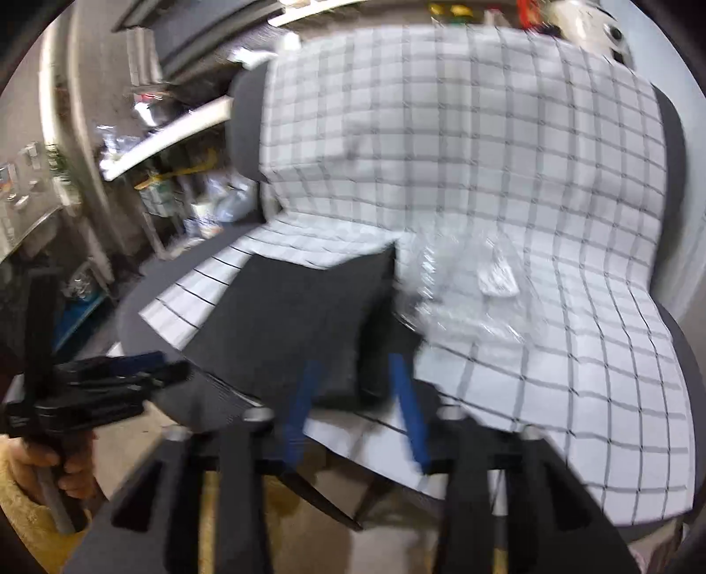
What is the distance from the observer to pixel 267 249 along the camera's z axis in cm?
41.2

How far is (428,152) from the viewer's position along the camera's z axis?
326 mm

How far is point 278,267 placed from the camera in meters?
0.328

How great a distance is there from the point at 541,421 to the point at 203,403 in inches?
10.65

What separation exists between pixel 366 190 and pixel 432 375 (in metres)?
0.310

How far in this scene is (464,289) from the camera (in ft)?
0.874

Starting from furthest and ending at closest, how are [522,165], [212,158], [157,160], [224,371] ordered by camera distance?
[157,160] → [212,158] → [522,165] → [224,371]

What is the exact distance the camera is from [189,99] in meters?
0.637

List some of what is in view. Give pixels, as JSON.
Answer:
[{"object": "crumpled clear plastic wrapper", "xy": [468, 287]}]

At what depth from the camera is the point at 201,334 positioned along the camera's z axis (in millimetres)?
257

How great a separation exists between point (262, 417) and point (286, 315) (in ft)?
0.598

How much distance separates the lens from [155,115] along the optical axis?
764 mm

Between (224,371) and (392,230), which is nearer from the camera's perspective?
(224,371)

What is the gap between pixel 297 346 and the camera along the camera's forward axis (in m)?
0.220

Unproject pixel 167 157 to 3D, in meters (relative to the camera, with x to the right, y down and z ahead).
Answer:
(-1.116, -0.843, 1.193)

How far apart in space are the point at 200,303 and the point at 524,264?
0.423m

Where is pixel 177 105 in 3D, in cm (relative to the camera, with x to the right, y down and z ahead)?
(-70.8, -78.0, 71.9)

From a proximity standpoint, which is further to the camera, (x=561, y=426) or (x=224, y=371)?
(x=224, y=371)
